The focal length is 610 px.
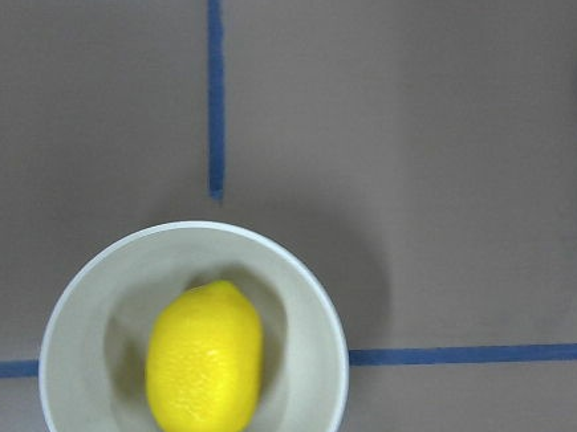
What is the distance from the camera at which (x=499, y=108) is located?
367mm

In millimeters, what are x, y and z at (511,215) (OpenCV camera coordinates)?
(134, 0, 366)

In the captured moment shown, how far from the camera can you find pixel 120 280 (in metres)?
0.328

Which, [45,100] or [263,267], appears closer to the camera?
[263,267]

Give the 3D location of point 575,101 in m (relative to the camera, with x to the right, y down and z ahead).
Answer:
(0.173, -0.069, 0.366)

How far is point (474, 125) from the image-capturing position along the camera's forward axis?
0.367 meters

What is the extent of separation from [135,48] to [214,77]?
1.97 inches

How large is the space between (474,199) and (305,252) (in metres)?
0.106

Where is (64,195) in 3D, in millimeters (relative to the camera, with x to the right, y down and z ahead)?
(-135, -12, 373)

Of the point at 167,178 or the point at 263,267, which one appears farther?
the point at 167,178

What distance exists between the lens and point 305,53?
14.55 inches

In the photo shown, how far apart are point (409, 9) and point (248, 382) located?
235 mm

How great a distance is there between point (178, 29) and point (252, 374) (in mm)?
207

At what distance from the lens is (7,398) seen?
1.224 ft

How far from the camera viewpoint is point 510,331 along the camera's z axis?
1.201ft

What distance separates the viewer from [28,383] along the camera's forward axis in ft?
1.224

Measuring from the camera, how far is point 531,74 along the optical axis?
0.366m

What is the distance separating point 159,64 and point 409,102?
0.151m

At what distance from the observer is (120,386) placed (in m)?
0.348

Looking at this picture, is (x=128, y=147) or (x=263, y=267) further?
(x=128, y=147)

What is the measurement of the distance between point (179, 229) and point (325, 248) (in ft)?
0.330
